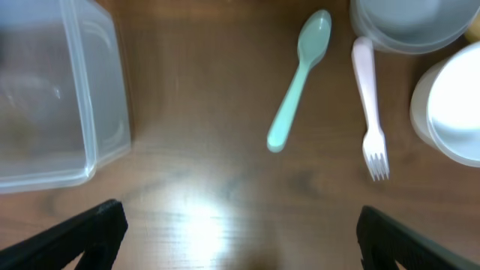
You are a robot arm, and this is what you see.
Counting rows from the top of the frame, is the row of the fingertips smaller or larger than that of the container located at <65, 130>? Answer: Larger.
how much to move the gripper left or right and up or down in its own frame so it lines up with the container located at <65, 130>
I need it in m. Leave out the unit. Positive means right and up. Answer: -0.218, -0.050
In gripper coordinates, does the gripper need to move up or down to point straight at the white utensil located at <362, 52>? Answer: up
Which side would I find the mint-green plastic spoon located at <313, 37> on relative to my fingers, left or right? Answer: right
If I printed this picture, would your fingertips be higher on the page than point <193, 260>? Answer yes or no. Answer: Yes.
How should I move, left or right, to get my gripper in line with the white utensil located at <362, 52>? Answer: right
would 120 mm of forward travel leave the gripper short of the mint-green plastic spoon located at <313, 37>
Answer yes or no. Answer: Yes.
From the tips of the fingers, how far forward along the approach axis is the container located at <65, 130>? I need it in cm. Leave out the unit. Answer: 20.4
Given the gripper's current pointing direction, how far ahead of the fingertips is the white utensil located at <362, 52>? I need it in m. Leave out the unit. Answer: 0.216
